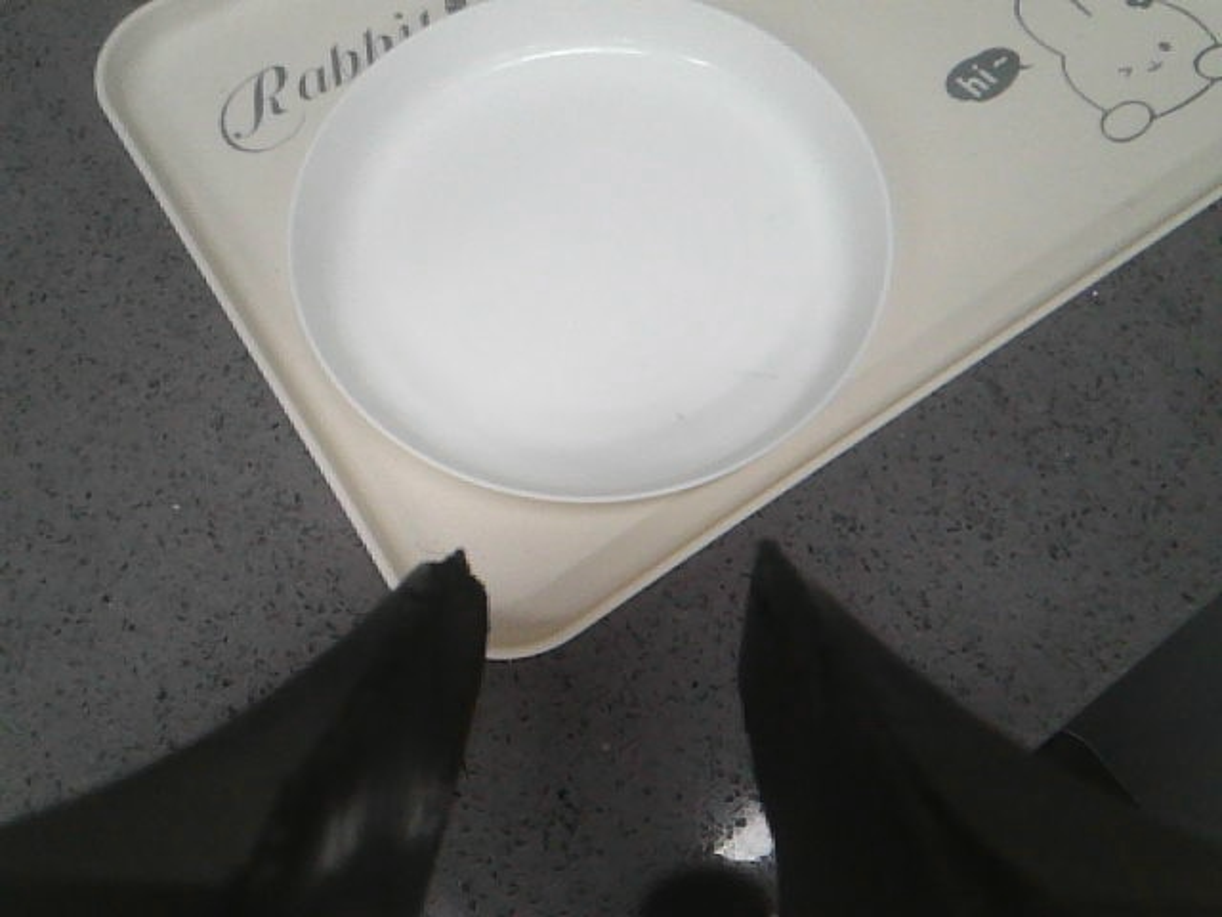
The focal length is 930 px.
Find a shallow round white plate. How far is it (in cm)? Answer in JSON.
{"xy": [592, 234], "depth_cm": 30.8}
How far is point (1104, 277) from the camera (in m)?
0.305
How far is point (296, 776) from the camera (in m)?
0.071
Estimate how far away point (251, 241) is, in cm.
30.7
